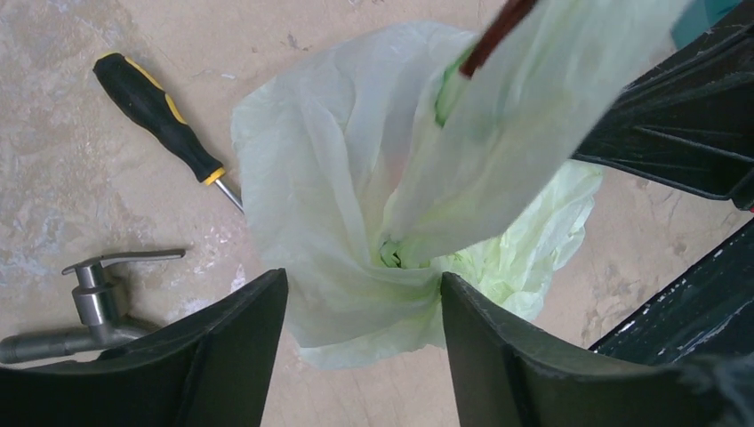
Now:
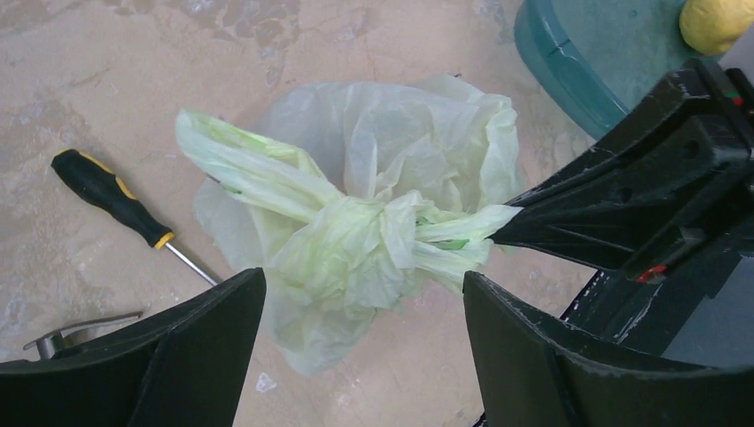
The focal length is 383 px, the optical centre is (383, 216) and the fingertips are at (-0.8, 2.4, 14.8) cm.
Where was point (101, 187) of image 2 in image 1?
[149, 105]
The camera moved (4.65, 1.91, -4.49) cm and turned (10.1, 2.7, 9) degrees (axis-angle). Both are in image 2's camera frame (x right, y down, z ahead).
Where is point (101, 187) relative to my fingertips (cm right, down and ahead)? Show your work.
Same point in image 1: (149, 105)
Lens distortion: small
Without the rotation = (149, 105) rotated by (-10.1, -2.7, -9) degrees = (121, 212)
Disparity in y = 212 - 187 = 25 px
Pixels from centre = 212 - 216 = -4 px
Depth = (focal length * move down - pixels from centre * move ahead) / disparity = (383 * 1.91 - (-4) * (-4.49)) / 25 = (731.53 - 17.96) / 25 = 713.57 / 25 = 28.5 cm
Right of the camera ~ -21.2 cm
Down from the camera ~ -2.2 cm
From the fingertips = (right, down, depth) - fingertips = (-21.2, -2.2, 28.5) - (-0.8, 2.4, 14.8) = (-20.4, -4.6, 13.7) cm
If I closed now, would that point be between the fingertips? no
